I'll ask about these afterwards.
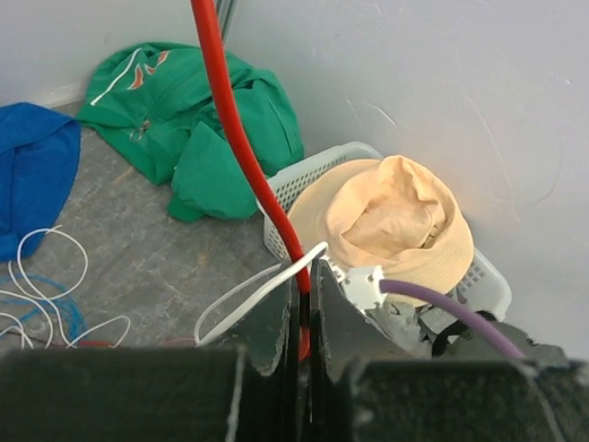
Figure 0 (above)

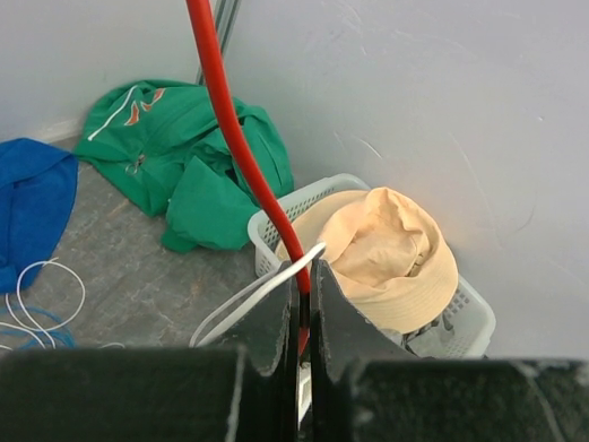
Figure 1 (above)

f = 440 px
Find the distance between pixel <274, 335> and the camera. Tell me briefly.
Pixel <274, 335> has a depth from the camera of 0.086 m.
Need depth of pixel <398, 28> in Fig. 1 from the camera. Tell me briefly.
The depth at pixel <398, 28> in Fig. 1 is 0.625 m.
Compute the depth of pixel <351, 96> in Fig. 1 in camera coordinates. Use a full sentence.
Relative to the camera, pixel <351, 96> in Fig. 1 sits at a depth of 0.717 m.
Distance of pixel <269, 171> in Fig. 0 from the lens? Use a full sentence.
The distance between the lens and pixel <269, 171> in Fig. 0 is 0.651 m.
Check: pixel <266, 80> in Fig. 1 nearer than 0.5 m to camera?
No.
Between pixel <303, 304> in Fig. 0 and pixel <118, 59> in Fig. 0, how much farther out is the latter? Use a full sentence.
The additional distance from the camera to pixel <118, 59> in Fig. 0, beyond pixel <303, 304> in Fig. 0, is 0.597 m.
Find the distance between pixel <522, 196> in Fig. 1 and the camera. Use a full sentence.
From where the picture was taken, pixel <522, 196> in Fig. 1 is about 0.608 m away.
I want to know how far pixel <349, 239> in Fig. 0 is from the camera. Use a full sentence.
Along the camera's viewing axis, pixel <349, 239> in Fig. 0 is 0.589 m out.
